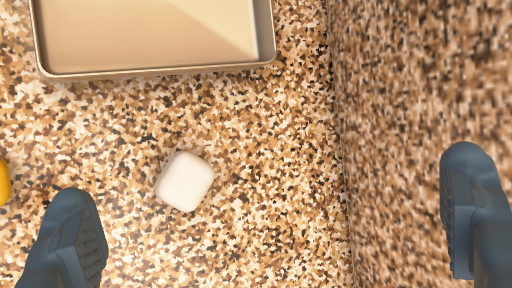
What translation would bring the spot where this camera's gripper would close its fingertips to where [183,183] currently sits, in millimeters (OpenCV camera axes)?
(-59, 8, 180)

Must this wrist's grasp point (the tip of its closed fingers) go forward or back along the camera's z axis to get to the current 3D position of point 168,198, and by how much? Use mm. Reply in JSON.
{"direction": "forward", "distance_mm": 179}

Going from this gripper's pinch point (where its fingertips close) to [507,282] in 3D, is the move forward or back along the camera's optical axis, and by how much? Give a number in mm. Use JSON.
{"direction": "back", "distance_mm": 74}

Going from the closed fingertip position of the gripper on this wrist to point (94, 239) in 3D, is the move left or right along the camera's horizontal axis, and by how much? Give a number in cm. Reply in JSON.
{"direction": "left", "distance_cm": 6.1}

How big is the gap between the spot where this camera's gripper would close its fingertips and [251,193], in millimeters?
239

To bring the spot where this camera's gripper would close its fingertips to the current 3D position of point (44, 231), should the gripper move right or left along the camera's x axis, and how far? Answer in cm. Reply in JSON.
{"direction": "left", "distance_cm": 7.4}

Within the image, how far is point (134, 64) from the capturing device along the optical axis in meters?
0.367

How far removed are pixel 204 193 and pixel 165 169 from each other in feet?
0.118

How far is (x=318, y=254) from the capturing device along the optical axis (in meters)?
0.441

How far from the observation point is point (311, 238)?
0.437 metres

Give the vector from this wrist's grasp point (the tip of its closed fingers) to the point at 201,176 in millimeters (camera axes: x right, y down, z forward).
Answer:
(-46, 3, 186)

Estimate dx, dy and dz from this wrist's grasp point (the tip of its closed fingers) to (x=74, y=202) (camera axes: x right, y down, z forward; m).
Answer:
(-0.067, -0.001, -0.012)

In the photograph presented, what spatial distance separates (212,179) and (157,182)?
0.140 feet

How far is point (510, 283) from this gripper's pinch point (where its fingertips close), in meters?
0.091

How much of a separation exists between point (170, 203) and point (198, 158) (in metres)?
0.041

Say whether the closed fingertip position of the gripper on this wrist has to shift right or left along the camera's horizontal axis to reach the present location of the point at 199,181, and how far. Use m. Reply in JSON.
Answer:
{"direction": "left", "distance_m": 0.047}

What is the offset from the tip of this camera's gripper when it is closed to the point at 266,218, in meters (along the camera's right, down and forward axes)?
(0.006, 0.045, 0.244)

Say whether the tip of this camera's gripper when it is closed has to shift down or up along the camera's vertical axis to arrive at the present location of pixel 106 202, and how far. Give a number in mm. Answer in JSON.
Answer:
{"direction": "down", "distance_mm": 24}

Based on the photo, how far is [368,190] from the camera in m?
0.409

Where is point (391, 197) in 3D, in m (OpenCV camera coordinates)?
(0.111, 0.044, 0.381)
